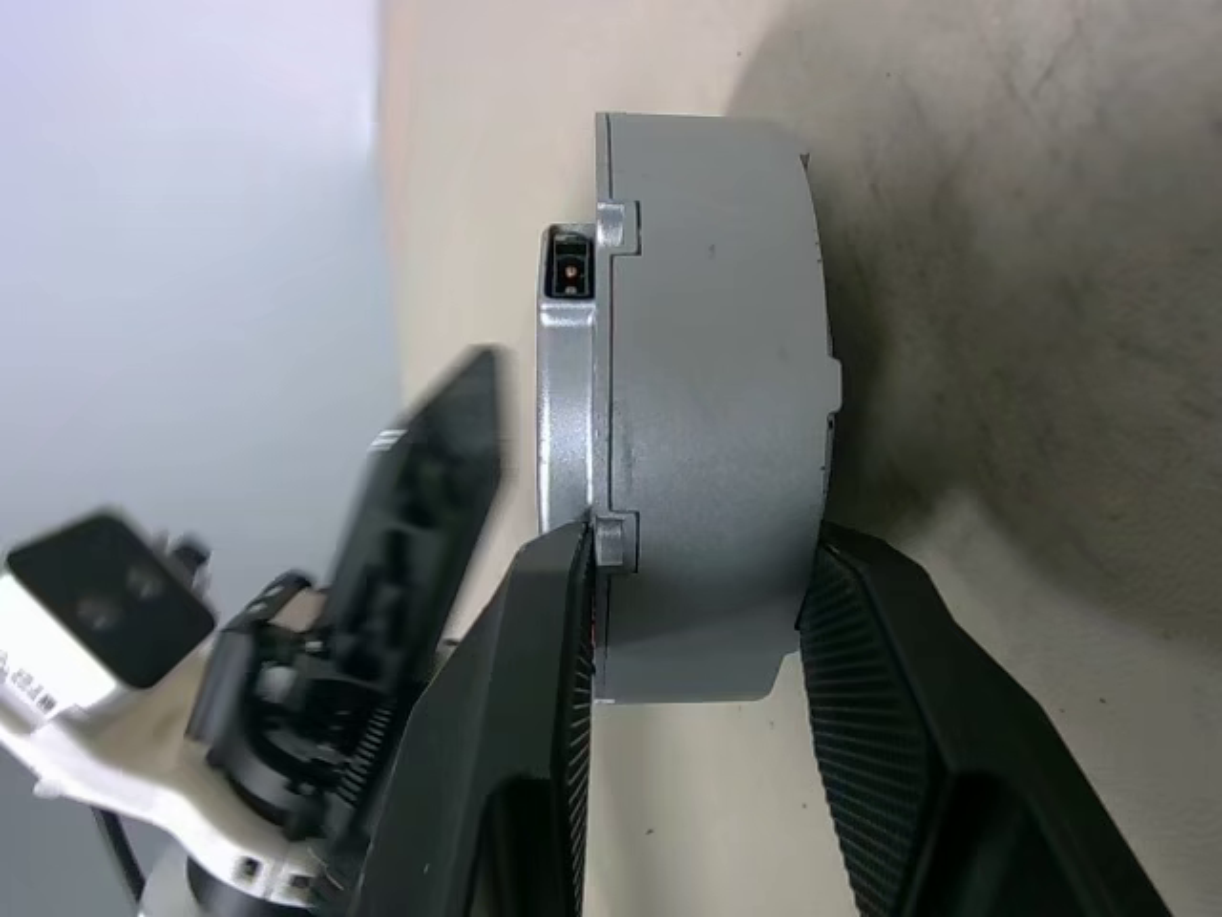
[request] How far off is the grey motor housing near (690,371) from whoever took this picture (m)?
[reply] 0.082
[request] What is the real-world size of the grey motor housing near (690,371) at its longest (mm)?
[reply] 77
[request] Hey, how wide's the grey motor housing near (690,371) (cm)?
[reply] 3.6
